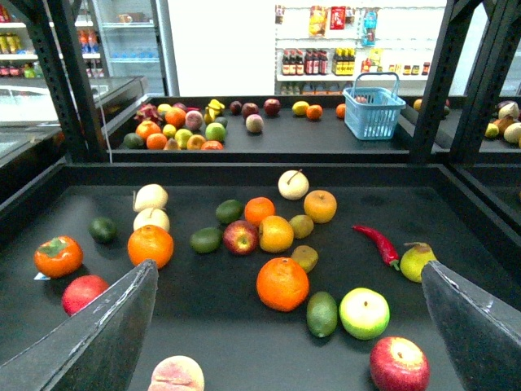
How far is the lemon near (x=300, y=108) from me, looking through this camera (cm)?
177.6 cm
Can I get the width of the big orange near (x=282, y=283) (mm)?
95 mm
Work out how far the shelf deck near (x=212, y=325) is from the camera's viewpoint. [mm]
594 mm
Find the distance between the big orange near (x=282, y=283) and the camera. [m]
0.585 m
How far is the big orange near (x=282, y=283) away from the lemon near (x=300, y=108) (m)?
1.368 m
